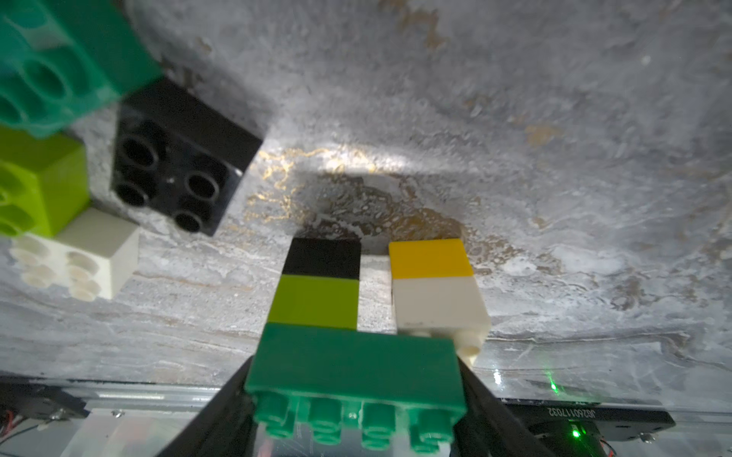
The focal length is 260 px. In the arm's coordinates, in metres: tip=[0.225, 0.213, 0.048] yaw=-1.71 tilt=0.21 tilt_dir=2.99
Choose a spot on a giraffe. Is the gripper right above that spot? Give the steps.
Giraffe: at (347, 357)
Where the gripper would land: (356, 369)
Error right in the picture ≈ -0.003 m
Error up in the picture ≈ 0.020 m
Picture right, in the arm's axes = (cos(yaw), sin(yaw)) = (cos(-1.71), sin(-1.71)) = (-0.139, -0.990)
Picture up, in the arm's axes = (-sin(yaw), cos(yaw)) = (0.990, -0.139)
Move = error right × picture right + error up × picture up = -0.003 × (-0.139, -0.990) + 0.020 × (0.990, -0.139) = (0.020, 0.000) m
Target = tip + move = (0.225, 0.213) + (0.020, 0.000) = (0.245, 0.213) m
Distance to move = √(0.020² + 0.000²) = 0.02000 m
Lined up (within 0.02 m)? 0.02000 ≥ 0.02, so no
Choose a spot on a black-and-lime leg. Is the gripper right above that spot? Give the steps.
Black-and-lime leg: at (317, 284)
Where the gripper would land: (356, 369)
Error right in the picture ≈ -0.015 m
Error up in the picture ≈ 0.022 m
Picture right, in the arm's axes = (cos(yaw), sin(yaw)) = (cos(-1.71), sin(-1.71)) = (-0.139, -0.990)
Picture up, in the arm's axes = (-sin(yaw), cos(yaw)) = (0.990, -0.139)
Move = error right × picture right + error up × picture up = -0.015 × (-0.139, -0.990) + 0.022 × (0.990, -0.139) = (0.024, 0.012) m
Target = tip + move = (0.225, 0.213) + (0.024, 0.012) = (0.249, 0.225) m
Distance to move = √(0.024² + 0.012²) = 0.027 m
Lined up (within 0.02 m)? 0.027 ≥ 0.02, so no
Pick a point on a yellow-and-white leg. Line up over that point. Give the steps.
Yellow-and-white leg: at (435, 284)
Where the gripper would land: (356, 369)
Error right in the picture ≈ 0.029 m
Error up in the picture ≈ 0.021 m
Picture right, in the arm's axes = (cos(yaw), sin(yaw)) = (cos(-1.71), sin(-1.71)) = (-0.139, -0.990)
Picture up, in the arm's axes = (-sin(yaw), cos(yaw)) = (0.990, -0.139)
Move = error right × picture right + error up × picture up = 0.029 × (-0.139, -0.990) + 0.021 × (0.990, -0.139) = (0.017, -0.032) m
Target = tip + move = (0.225, 0.213) + (0.017, -0.032) = (0.242, 0.181) m
Distance to move = √(0.017² + (-0.032)²) = 0.036 m
Lined up before moving (within 0.02 m)? 0.036 ≥ 0.02, so no
